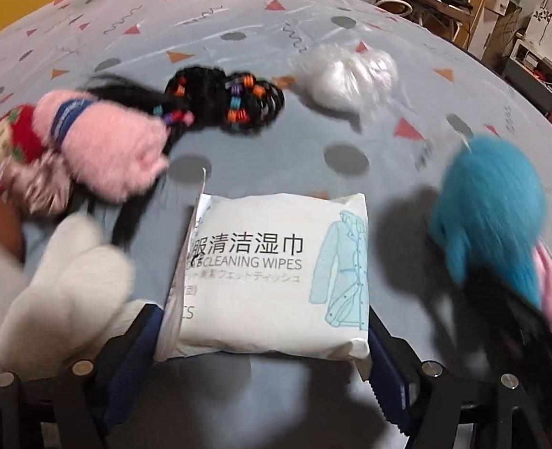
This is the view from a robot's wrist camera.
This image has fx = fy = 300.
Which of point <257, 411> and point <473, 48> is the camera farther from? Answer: point <473, 48>
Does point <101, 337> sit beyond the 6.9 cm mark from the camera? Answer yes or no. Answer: Yes
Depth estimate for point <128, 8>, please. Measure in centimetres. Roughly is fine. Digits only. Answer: 30
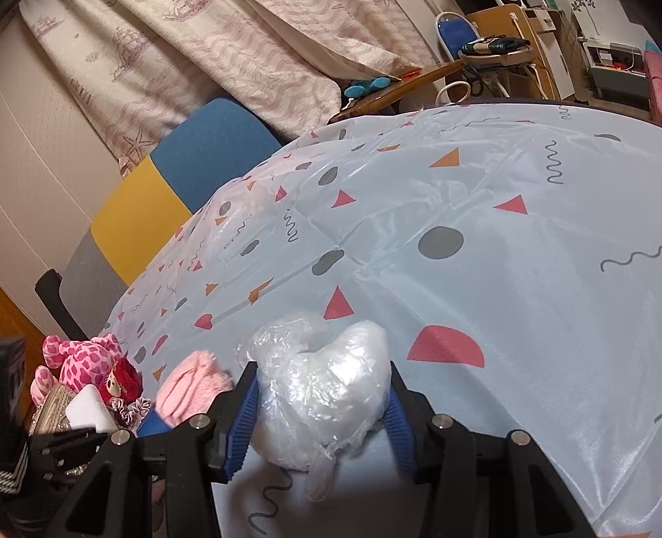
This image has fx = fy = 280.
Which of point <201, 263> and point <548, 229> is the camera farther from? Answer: point <201, 263>
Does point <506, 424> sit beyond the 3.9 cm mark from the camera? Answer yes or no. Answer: Yes
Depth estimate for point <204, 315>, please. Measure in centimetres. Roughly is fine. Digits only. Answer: 29
